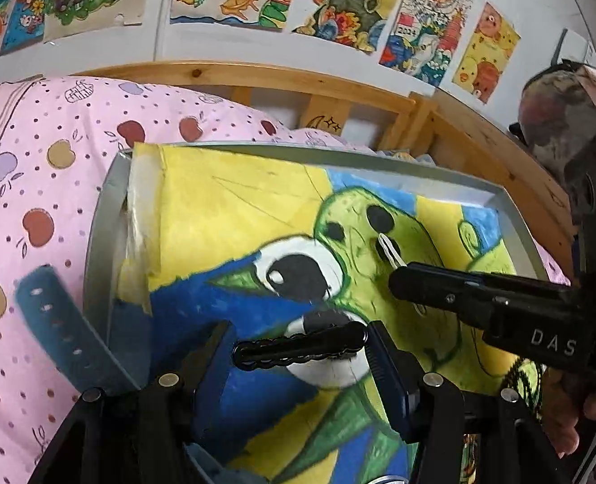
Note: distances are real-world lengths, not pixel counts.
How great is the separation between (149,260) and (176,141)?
9.0 centimetres

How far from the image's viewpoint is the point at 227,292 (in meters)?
0.129

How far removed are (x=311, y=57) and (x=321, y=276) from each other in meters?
0.636

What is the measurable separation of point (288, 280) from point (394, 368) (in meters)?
0.075

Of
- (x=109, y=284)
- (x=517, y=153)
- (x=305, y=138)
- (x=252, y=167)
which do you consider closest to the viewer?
(x=109, y=284)

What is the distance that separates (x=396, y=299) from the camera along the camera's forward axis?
0.160m

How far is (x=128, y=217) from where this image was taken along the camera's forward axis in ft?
0.338

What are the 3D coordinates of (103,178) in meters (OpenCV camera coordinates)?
(-0.100, -0.034, 0.114)

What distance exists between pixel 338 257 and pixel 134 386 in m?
0.124

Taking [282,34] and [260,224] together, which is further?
[282,34]

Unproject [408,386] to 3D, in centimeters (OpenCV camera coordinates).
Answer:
(3.4, 4.3, 7.0)

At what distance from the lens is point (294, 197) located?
0.157 metres

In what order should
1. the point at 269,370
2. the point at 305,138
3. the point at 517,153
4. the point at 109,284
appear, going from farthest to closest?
the point at 517,153 → the point at 305,138 → the point at 269,370 → the point at 109,284

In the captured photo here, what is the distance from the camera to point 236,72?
1.655ft

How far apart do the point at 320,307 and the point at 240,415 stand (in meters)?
0.067

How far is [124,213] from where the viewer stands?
10.4 cm

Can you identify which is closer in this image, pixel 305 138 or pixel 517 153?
pixel 305 138

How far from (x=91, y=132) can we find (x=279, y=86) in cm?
53.4

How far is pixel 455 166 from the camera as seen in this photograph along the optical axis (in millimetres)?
654

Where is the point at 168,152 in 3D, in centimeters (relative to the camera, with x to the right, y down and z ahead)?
(-6.0, -4.2, 11.3)

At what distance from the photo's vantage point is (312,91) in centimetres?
58.8

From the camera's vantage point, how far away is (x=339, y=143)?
0.246 metres

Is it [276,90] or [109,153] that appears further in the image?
[276,90]
